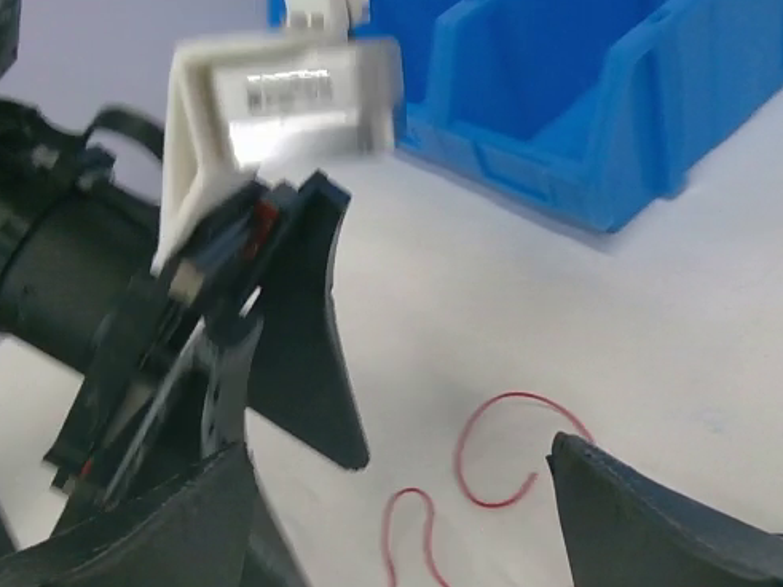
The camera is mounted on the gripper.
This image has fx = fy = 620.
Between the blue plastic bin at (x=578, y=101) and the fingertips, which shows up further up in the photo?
the blue plastic bin at (x=578, y=101)
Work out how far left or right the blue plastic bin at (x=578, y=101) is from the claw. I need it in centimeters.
right: 13.4 cm
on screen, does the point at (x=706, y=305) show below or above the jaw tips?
above
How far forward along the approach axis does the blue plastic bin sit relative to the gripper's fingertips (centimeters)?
about 39.5 cm
